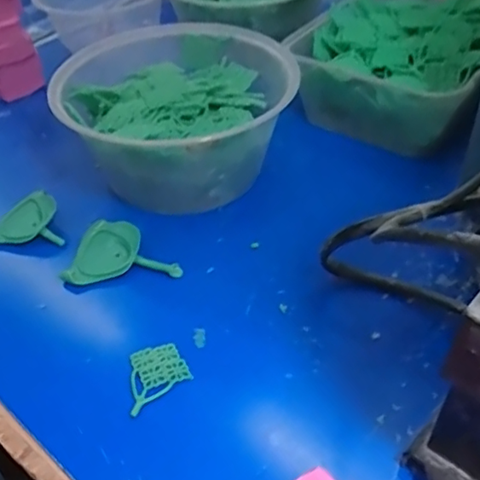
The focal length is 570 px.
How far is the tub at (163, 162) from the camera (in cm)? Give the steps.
Edges: (47, 87), (299, 87)
Actual span ≈ 18.5 cm
Apparent span = 299 − 47 = 252 px
Depth = focal length × actual span ÷ apparent span = 570 × 18.5 ÷ 252 = 41.8 cm
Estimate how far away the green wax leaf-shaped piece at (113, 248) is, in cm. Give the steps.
Edges: (60, 276), (179, 266)
Actual span ≈ 7.8 cm
Apparent span = √((179 − 60)² + (276 − 266)²) = 119 px
Depth = focal length × actual span ÷ apparent span = 570 × 7.8 ÷ 119 = 37.4 cm
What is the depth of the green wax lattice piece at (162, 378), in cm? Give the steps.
Edges: (130, 414), (191, 373)
Actual span ≈ 4.0 cm
Apparent span = √((191 − 130)² + (414 − 373)²) = 73 px
Depth = focal length × actual span ÷ apparent span = 570 × 4.0 ÷ 73 = 31.2 cm
